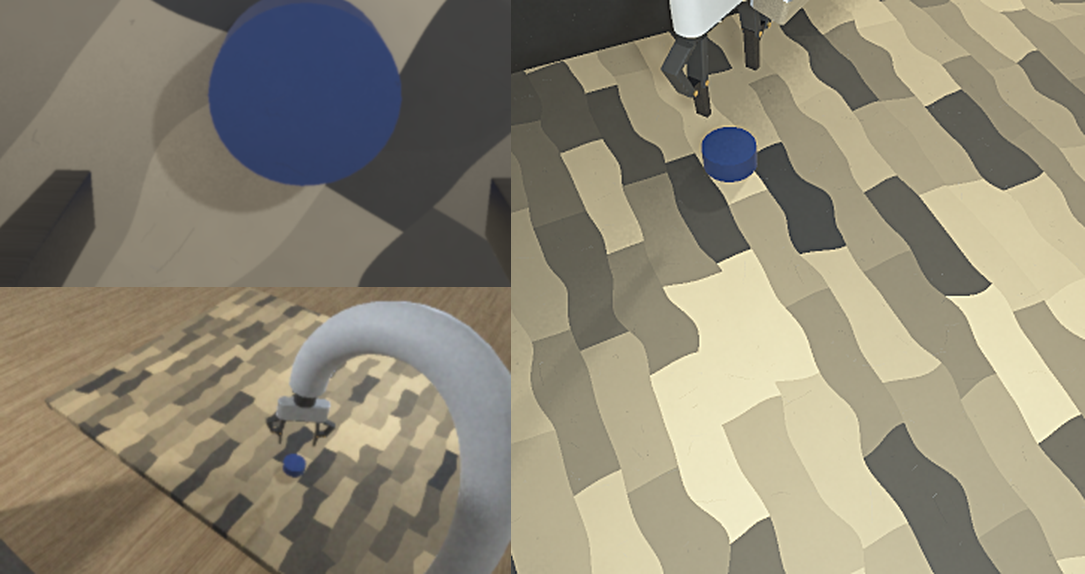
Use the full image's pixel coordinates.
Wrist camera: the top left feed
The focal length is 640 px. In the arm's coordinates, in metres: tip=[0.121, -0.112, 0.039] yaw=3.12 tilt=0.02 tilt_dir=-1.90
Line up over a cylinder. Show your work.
Cylinder: pixel (304, 89)
Where the gripper would land: (290, 89)
Offset right in the picture: about 0.004 m
Offset up in the picture: about -0.001 m
Picture right, in the arm's axes = (cos(yaw), sin(yaw)) = (cos(3.12), sin(3.12)) = (-1.000, 0.022)
Picture up, in the arm's axes = (-sin(yaw), cos(yaw)) = (-0.022, -1.000)
Move = offset right * picture right + offset up * picture up = 0.004 * (-1.000, 0.022) + (-0.001) * (-0.022, -1.000) = (-0.004, 0.001) m
Goal = tip + move = (0.121, -0.112) + (-0.004, 0.001) = (0.117, -0.111) m
Distance to move = sqrt((-0.004)^2 + 0.001^2) = 0.004 m
Already lined up (within 0.02 m)? 0.004 < 0.02, so yes
